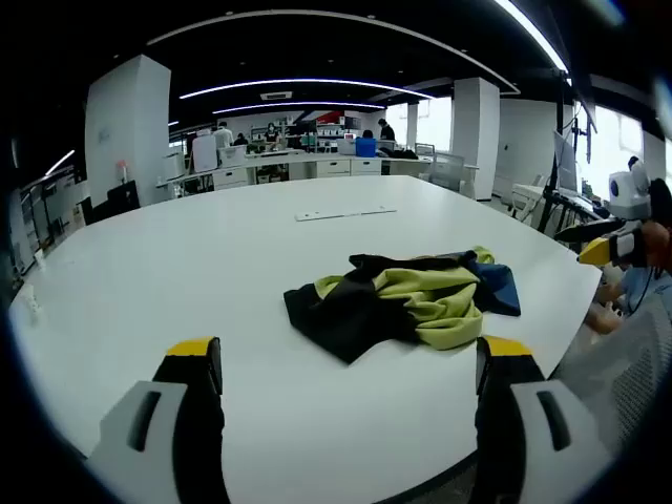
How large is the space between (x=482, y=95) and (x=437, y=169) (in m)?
2.397

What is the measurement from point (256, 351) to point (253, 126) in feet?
22.623

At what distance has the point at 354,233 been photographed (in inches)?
19.59

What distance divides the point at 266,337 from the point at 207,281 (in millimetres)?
174

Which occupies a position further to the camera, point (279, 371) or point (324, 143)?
point (324, 143)

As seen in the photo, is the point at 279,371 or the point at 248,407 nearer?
the point at 248,407

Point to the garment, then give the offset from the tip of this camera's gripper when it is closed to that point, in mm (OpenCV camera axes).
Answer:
(404, 299), offset (69, 8, 115)

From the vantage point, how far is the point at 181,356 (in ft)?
0.223

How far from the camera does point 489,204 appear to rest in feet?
12.588

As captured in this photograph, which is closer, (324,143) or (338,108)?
(324,143)

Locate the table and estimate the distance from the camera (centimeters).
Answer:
(210, 263), 37.6 centimeters

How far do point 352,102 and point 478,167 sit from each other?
4.544 m

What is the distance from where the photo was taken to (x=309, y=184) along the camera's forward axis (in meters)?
0.995

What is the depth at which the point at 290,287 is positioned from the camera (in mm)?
323

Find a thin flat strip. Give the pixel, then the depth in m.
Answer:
(345,213), 0.619 m

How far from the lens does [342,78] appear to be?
4.148 meters

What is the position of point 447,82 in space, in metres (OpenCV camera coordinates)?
(2.294, -3.719, 3.564)

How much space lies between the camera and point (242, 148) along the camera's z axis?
205.0 cm

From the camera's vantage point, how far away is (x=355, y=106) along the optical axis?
5908 millimetres

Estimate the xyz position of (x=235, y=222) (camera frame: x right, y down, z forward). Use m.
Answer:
(-0.309, -0.072, 0.567)
